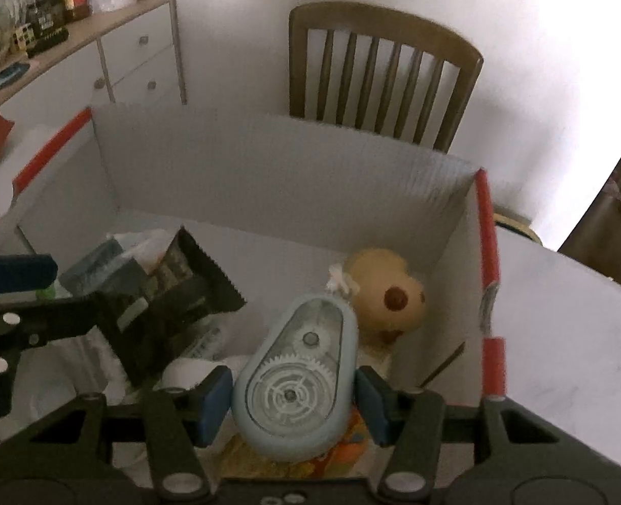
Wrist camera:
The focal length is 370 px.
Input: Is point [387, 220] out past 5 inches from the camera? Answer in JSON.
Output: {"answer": true}
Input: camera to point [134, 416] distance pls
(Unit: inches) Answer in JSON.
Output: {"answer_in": 3.1}
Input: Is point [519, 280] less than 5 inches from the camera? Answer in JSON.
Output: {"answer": false}
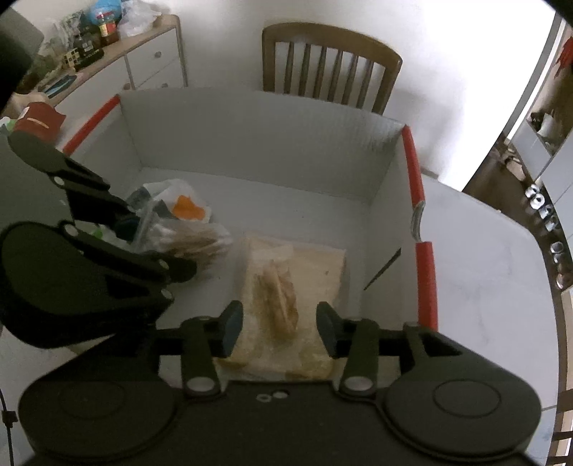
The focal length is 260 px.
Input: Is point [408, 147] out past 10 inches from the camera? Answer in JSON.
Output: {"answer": false}
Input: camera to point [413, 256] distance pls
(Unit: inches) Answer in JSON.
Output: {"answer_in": 5.3}
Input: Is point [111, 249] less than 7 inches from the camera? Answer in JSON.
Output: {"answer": true}
